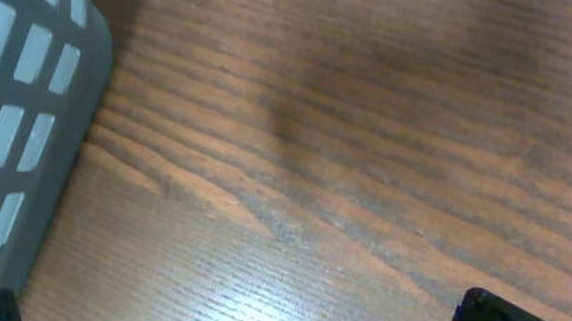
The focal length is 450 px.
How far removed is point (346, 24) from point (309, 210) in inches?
3.51

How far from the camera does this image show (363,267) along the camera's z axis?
20.9cm

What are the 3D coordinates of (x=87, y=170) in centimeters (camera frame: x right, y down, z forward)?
(-10.4, 0.6, 22.8)

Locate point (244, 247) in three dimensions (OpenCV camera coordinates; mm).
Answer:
(-20, 41, 215)

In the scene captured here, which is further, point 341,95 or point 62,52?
point 341,95

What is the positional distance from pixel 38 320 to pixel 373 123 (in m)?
0.198

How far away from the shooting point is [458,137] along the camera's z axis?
208mm

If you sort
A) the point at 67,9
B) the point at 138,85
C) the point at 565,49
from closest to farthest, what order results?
the point at 67,9, the point at 565,49, the point at 138,85

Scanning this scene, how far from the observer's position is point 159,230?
0.221 metres

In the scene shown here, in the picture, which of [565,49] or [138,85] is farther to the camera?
[138,85]

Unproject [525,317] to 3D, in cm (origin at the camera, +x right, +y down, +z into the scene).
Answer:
(4.1, 2.7, 8.3)

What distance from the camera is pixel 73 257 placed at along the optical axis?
225 mm

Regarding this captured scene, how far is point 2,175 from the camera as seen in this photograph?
0.524 feet

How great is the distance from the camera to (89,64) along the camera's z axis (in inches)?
7.76

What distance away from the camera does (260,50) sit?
0.727 ft

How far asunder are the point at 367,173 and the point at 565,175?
0.080 metres

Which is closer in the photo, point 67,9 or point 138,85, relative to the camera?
point 67,9

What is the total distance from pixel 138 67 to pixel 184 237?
0.298 feet

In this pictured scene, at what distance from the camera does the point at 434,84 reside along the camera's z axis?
0.693ft

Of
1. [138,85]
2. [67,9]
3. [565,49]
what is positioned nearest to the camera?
[67,9]

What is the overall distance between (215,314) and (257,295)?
0.023 meters

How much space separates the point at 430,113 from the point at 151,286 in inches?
6.11

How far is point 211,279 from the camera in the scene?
216 mm
